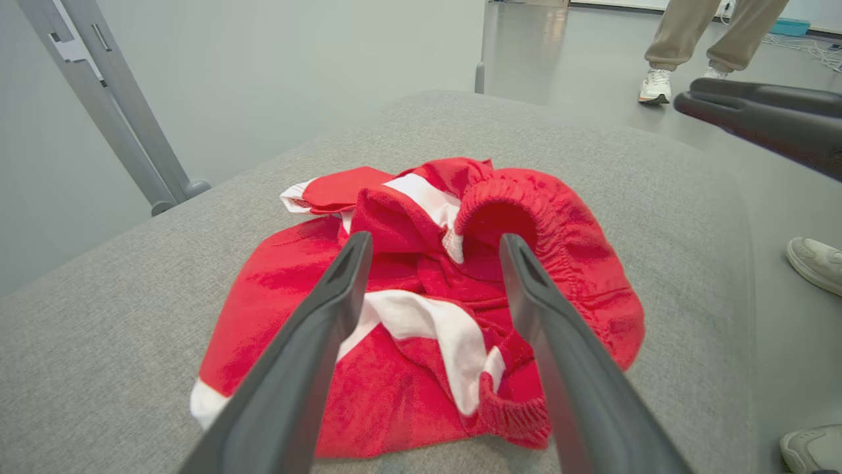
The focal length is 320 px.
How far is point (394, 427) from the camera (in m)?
0.15
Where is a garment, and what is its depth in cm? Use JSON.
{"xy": [437, 382], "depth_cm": 16.0}
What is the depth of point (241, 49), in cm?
55.4
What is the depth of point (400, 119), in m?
0.45
